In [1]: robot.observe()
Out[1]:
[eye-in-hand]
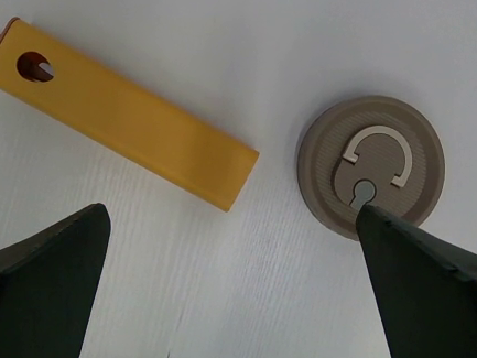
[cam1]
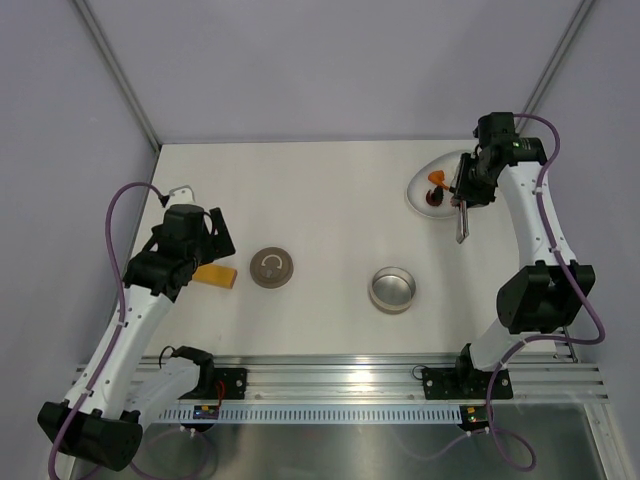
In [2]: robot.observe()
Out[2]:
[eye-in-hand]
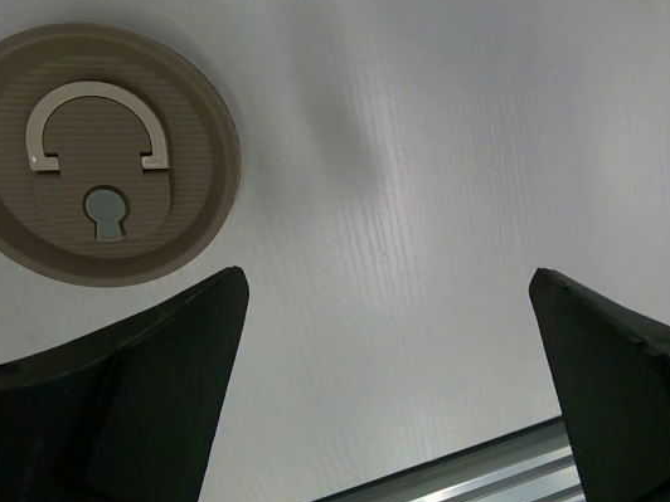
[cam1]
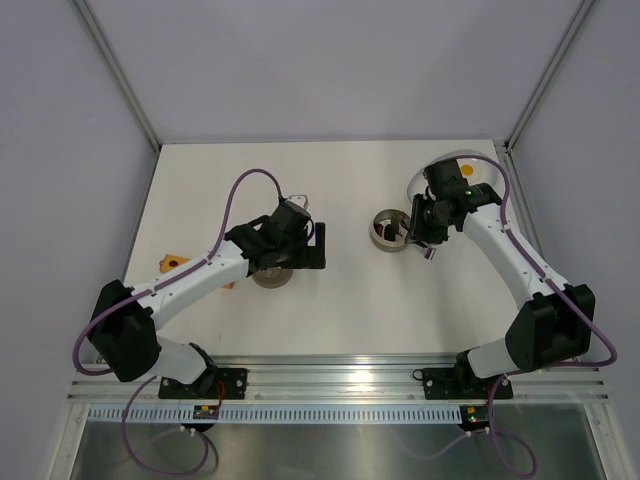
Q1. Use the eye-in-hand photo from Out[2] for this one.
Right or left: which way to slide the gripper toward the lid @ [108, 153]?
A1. Easy: left.

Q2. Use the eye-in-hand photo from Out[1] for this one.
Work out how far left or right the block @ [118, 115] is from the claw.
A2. 3.4 inches to the left, approximately.

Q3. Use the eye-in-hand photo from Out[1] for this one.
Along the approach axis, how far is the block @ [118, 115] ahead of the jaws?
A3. About 5.5 inches along the axis.

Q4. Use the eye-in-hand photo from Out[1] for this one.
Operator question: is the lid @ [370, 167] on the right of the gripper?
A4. yes

